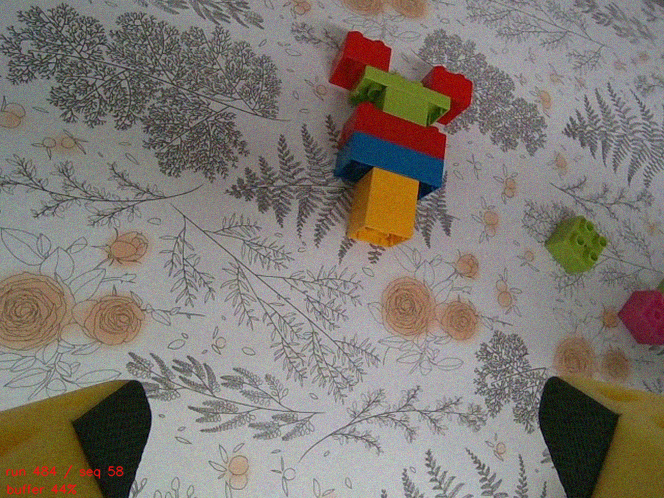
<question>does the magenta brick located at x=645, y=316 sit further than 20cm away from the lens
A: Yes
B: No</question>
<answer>A</answer>
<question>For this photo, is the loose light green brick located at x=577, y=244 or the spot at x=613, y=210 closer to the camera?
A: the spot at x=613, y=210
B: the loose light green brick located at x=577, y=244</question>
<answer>B</answer>
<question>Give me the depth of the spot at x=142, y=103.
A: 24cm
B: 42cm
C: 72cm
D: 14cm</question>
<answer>A</answer>
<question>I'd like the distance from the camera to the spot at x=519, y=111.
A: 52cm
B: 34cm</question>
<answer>B</answer>
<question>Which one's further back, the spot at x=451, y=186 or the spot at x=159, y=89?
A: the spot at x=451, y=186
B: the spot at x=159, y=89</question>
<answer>A</answer>
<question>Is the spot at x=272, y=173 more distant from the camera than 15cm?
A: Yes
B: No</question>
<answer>A</answer>
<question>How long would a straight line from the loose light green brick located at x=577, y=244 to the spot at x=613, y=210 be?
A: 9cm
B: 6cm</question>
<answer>A</answer>
